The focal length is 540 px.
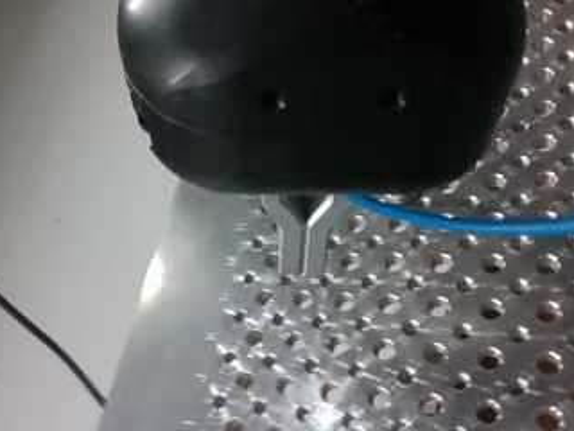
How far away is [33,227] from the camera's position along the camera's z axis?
137.7 centimetres

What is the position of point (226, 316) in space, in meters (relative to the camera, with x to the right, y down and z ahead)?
(-0.029, 0.050, 0.265)

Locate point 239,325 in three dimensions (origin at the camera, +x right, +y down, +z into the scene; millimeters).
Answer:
(-23, 53, 260)

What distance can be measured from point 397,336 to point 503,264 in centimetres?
5.3

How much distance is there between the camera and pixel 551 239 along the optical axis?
230 mm

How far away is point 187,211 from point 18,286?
116.2 centimetres

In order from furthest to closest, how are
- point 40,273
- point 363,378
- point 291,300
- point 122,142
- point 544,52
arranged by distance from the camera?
point 122,142 → point 40,273 → point 544,52 → point 291,300 → point 363,378

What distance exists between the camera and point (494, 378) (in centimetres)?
21.0

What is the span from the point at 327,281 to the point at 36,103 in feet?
5.423

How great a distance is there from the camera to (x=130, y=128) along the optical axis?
145.1 centimetres

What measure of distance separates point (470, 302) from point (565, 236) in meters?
0.047

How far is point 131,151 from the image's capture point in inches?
55.22

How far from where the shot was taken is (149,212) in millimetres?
1262

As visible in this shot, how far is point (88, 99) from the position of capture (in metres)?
1.575

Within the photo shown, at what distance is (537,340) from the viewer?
0.212 metres

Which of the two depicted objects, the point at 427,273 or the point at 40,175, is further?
the point at 40,175

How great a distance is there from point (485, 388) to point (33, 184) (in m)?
1.482

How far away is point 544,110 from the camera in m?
0.262

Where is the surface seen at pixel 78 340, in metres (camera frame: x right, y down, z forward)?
(-0.446, 0.266, 1.142)

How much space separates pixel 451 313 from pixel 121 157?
129.0cm

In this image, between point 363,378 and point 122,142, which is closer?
point 363,378

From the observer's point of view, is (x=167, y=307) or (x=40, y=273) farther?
(x=40, y=273)

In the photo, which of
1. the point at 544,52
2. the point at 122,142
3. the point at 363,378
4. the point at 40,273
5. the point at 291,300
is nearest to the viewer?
the point at 363,378
